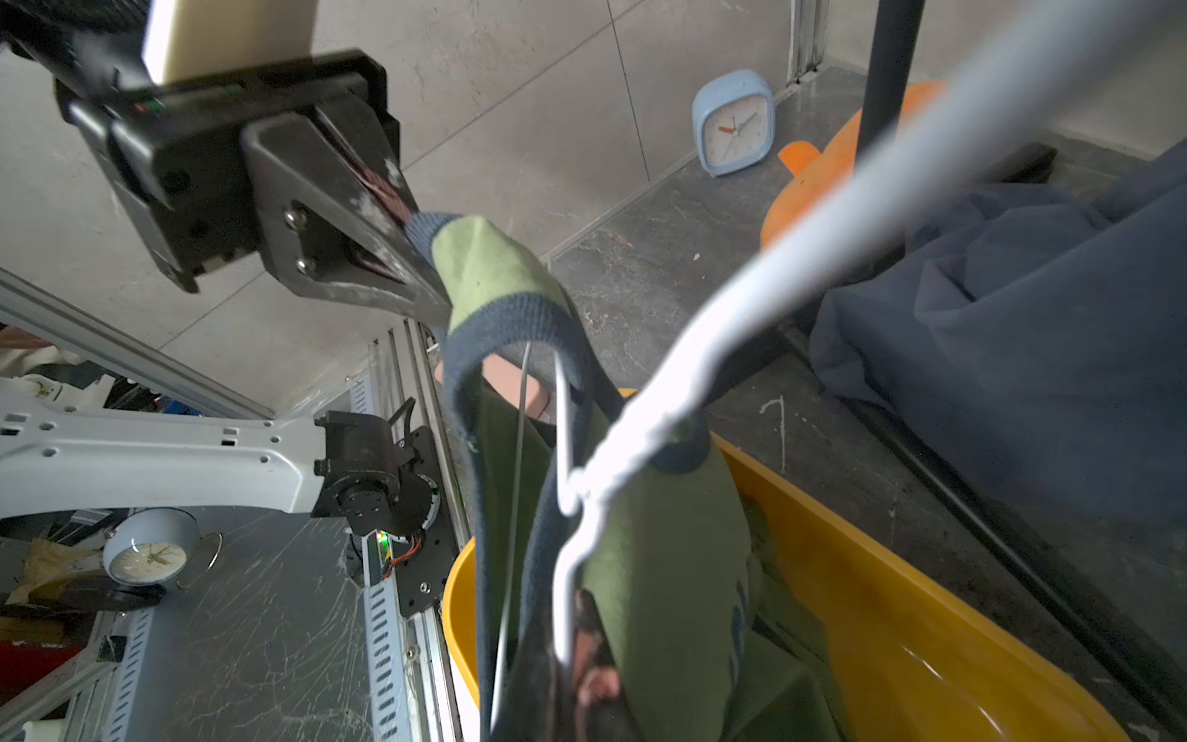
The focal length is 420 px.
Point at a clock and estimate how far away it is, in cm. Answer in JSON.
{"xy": [736, 101], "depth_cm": 48.7}
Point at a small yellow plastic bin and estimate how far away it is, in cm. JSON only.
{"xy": [933, 673], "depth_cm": 25.6}
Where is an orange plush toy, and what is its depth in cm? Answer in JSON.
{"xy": [818, 168], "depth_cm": 41.8}
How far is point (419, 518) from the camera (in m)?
0.442
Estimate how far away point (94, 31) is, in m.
0.151
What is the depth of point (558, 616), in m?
0.072
